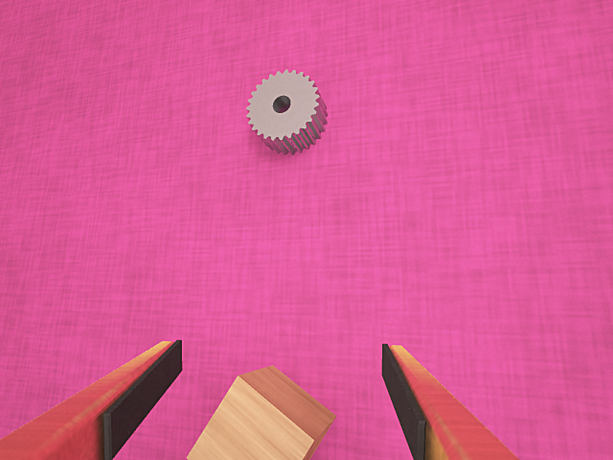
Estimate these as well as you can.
true distance the cube at pixel [263, 421] to the gear at pixel [295, 121] (cm)	16.6
the gear at pixel [295, 121] z distance from camera (cm)	23.5
camera range to the cube at pixel [263, 421] (cm)	17.8
depth at the surface at [536, 452] (cm)	18.4
the surface at [325, 129] camera range (cm)	25.3
which farther the surface at [95, 20] vs the surface at [63, 311]	surface at [95, 20]
the surface at [13, 13] / the surface at [95, 20] distance (cm)	11.2
line length the surface at [111, 195] to the surface at [536, 452] (cm)	31.2
